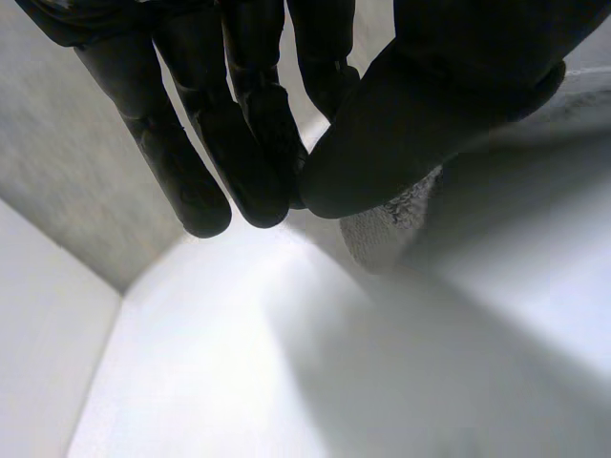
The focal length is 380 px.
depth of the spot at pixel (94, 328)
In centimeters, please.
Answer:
49.5
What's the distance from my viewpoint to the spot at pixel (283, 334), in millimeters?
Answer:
241
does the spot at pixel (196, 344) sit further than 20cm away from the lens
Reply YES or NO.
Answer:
YES.
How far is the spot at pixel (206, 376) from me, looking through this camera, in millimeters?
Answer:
266
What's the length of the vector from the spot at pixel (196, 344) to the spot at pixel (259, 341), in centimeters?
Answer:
8.9
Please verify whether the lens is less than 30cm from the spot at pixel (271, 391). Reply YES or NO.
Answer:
YES.
